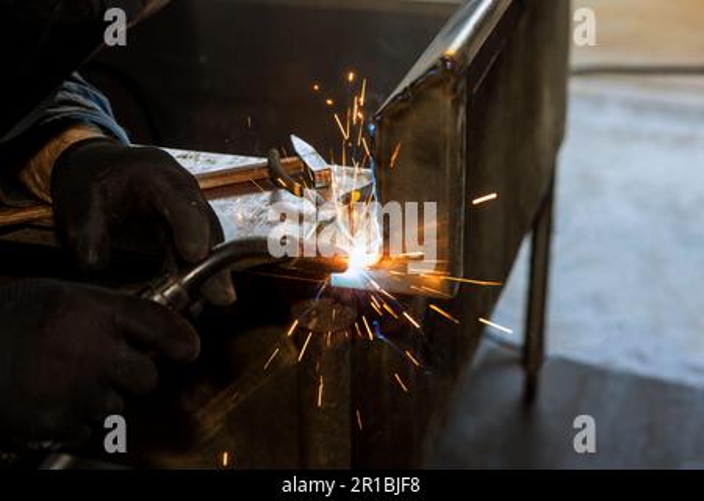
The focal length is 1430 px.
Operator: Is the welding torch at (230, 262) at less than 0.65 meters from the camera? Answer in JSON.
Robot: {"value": false}
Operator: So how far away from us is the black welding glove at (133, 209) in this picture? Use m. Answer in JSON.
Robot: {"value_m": 1.34}
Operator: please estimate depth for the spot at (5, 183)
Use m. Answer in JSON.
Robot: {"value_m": 1.40}
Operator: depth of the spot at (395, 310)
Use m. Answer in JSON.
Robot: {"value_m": 1.31}
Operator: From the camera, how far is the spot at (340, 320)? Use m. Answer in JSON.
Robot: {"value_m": 1.29}
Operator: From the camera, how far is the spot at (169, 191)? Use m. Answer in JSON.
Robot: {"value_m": 1.29}
